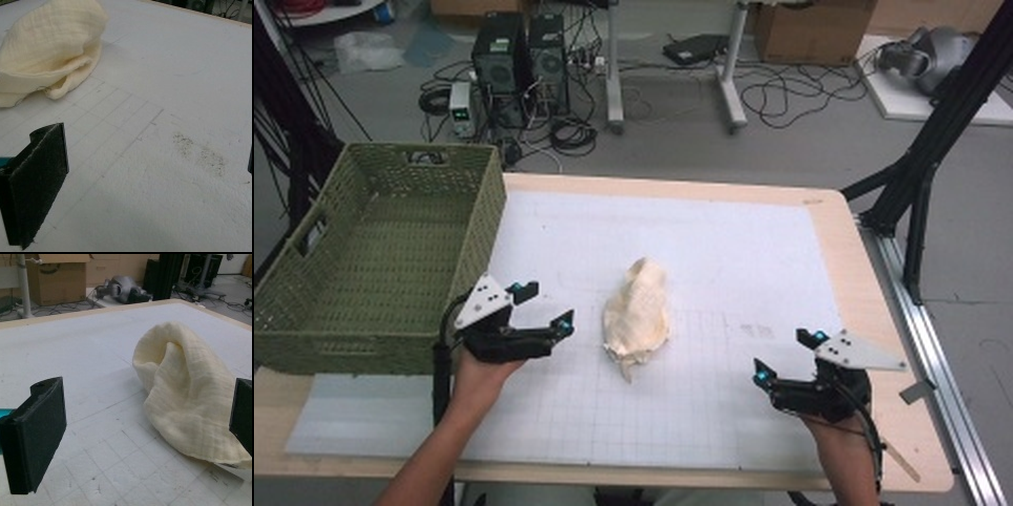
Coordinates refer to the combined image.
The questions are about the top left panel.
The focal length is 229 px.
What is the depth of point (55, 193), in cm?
8.8
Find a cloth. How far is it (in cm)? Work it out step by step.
Pixel: (41, 52)
Edges: (9, 30), (55, 99)
Span in pixels = √((55 − 9)² + (99 − 30)²) = 83 px
True span ≈ 8.4 cm
Depth = focal length × true span ÷ span in pixels = 229 × 8.4 ÷ 83 = 23.2 cm
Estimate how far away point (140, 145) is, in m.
0.20
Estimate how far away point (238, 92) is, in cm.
25.4
